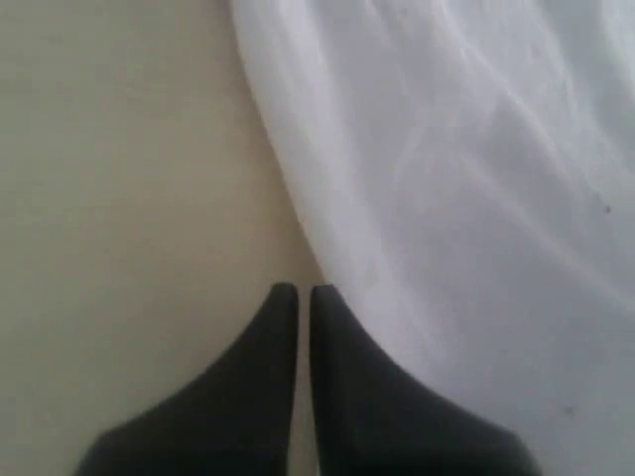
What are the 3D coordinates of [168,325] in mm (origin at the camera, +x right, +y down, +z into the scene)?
(-48, 36, 161)

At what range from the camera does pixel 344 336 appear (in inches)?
3.44

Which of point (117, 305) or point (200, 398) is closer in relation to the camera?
point (200, 398)

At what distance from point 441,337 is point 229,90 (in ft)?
0.425

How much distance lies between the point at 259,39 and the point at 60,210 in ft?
0.303

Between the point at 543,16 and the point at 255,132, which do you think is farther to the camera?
the point at 543,16

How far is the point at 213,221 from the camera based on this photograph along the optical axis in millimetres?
170

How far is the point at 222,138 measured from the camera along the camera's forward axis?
6.87 inches

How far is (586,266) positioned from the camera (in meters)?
0.245

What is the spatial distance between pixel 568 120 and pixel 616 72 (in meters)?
0.051

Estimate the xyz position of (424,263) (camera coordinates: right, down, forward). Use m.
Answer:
(0.045, 0.020, 0.205)

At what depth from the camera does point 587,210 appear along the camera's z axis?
0.249 m

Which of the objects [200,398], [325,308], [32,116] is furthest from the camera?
[32,116]

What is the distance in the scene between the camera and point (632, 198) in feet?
0.870

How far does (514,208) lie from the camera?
229 millimetres

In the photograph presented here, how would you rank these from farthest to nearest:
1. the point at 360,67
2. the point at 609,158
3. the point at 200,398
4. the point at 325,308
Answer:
the point at 609,158 → the point at 360,67 → the point at 325,308 → the point at 200,398

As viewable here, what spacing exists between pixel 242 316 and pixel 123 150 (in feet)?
0.225

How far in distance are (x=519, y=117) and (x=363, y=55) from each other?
8.7 centimetres

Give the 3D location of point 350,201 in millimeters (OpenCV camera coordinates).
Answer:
(14, -6, 193)

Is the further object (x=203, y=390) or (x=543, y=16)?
(x=543, y=16)

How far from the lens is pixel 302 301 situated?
0.101m

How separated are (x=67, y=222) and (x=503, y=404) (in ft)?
0.612

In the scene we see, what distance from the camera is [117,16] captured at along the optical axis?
16.3 centimetres
